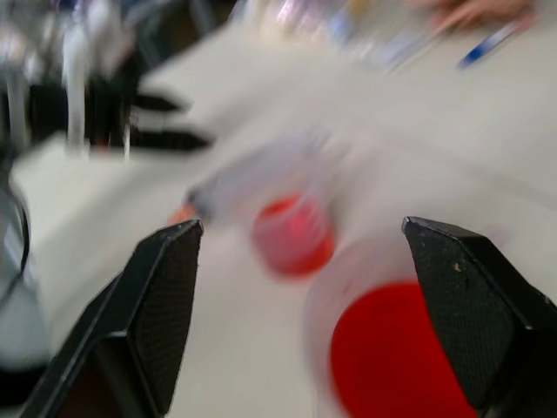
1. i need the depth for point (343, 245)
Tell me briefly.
Relative to the camera, point (343, 245) sits at a depth of 295 mm.
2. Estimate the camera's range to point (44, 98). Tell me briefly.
In this image, the depth of point (44, 98) is roughly 269 mm.
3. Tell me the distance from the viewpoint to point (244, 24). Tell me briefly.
Point (244, 24) lies at roughly 678 mm from the camera.
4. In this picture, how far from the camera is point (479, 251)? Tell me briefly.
In camera coordinates, point (479, 251) has a depth of 71 mm.
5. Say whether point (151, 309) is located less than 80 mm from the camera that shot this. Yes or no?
yes
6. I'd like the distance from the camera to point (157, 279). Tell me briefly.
Point (157, 279) appears at a camera distance of 67 mm.
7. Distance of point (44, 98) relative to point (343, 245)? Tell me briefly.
Going straight from point (343, 245) to point (44, 98) covers 270 mm.
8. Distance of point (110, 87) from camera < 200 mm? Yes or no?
no
